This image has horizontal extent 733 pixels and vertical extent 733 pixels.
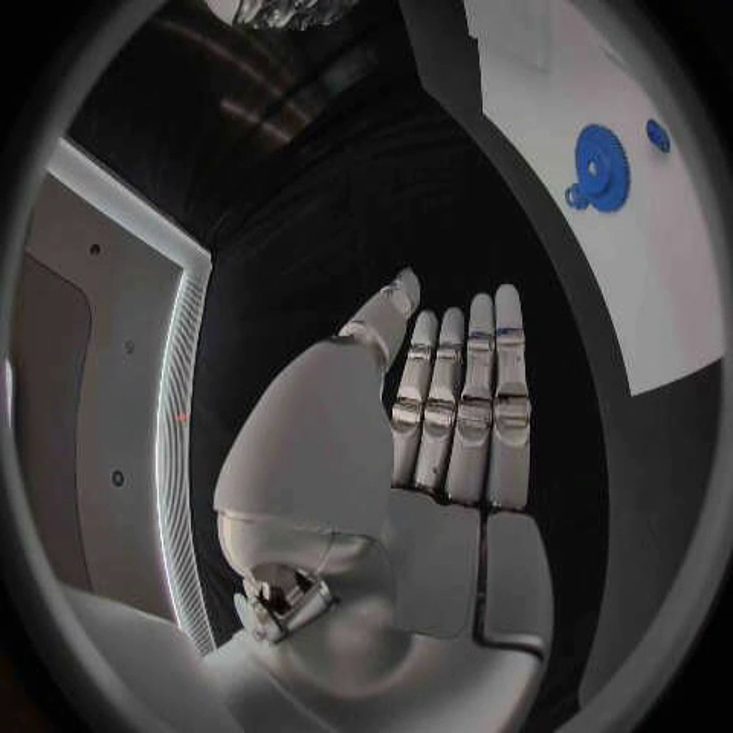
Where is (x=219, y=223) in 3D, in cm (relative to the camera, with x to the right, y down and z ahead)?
(-111.3, -85.5, 114.0)

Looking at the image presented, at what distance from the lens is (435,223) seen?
0.642m

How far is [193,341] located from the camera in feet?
3.877

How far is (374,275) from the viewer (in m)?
0.705

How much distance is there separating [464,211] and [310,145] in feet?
3.022

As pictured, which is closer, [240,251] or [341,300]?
[341,300]

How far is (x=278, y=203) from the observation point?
104.7 centimetres

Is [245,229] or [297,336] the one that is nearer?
[297,336]

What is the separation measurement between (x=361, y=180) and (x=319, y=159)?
16.24 inches

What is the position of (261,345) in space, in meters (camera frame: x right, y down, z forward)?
(-0.507, -0.082, 0.891)

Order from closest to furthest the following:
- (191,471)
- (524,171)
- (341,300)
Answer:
(524,171), (341,300), (191,471)

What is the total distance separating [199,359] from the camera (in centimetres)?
117.2

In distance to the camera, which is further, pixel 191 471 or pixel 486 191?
pixel 191 471

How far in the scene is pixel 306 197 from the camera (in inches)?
37.22

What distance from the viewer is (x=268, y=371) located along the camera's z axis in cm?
84.9

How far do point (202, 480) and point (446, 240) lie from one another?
1658 mm

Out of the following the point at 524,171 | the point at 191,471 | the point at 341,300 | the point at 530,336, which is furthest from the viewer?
the point at 191,471

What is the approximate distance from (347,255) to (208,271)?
4.473 feet

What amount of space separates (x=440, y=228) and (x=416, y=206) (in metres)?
0.132

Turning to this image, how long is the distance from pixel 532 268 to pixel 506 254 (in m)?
0.091

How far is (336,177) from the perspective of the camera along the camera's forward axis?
878mm

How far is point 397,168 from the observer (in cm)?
74.2

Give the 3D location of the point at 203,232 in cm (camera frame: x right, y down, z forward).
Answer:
(-128.3, -83.8, 115.6)
